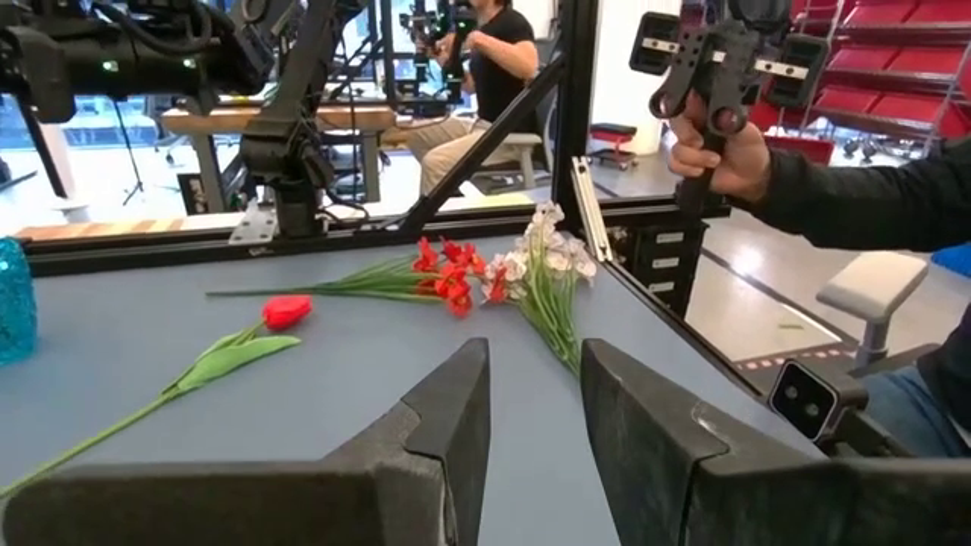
Prompt: Please report the left/right offset of the green stem at (170,396) from the gripper.
Response: Left by 25.5 cm.

Prompt: As the gripper's camera sees it, which way, up or down, to aim at the green stem at (170,396)?
Response: Down.

Prompt: From the fingertips, how far forward (along the gripper axis) is the green stem at (170,396)?
Response: 22.1 cm.

Prompt: Is the broad leaf at (228,358) inside 90 cm of the manipulator's finger tips? Reply YES or NO.
Response: YES.

Prompt: am i left of the red tulip at (289,308)
Reply YES or NO.
Response: NO.

